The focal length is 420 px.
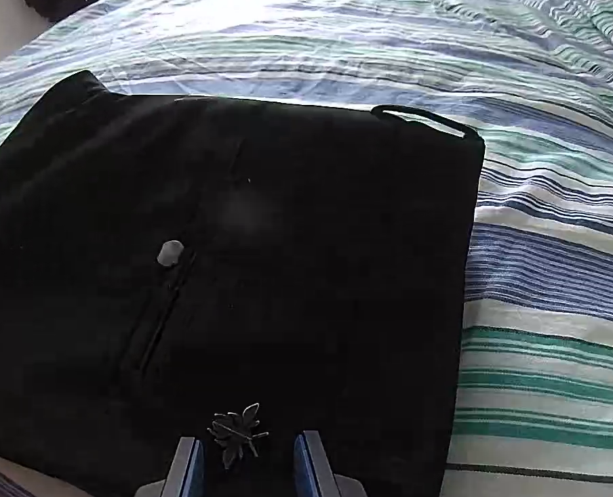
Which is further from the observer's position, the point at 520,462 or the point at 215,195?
the point at 215,195

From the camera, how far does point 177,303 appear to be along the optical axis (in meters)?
0.133

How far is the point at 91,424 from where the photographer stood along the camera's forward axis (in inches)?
4.43

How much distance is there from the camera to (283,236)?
141mm

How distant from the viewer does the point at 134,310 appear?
13.5 centimetres

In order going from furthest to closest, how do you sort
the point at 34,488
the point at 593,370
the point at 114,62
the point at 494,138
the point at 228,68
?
the point at 114,62 > the point at 228,68 > the point at 494,138 > the point at 593,370 > the point at 34,488

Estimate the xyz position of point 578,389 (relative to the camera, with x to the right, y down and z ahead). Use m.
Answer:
(0.105, 0.045, 0.128)

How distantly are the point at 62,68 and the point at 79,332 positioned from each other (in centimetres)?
61.2

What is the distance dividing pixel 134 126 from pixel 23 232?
0.244 ft

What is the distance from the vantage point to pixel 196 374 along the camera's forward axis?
0.391 ft

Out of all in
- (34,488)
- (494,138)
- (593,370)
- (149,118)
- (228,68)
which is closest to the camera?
(34,488)

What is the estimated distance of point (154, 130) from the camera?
0.603ft

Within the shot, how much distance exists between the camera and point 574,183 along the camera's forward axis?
225 mm

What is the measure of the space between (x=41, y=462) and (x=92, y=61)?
0.598 meters

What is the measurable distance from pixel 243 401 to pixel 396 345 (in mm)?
48

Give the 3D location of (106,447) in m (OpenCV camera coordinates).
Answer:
(-0.062, 0.060, 0.108)

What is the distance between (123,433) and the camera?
11.0cm

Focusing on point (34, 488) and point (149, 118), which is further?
point (149, 118)

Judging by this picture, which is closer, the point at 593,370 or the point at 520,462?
the point at 520,462

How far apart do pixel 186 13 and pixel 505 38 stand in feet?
1.792

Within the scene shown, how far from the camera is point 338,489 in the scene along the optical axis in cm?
7.8

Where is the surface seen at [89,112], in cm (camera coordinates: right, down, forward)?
(-12.4, -8.8, 21.8)

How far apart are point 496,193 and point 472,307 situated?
3.36 inches
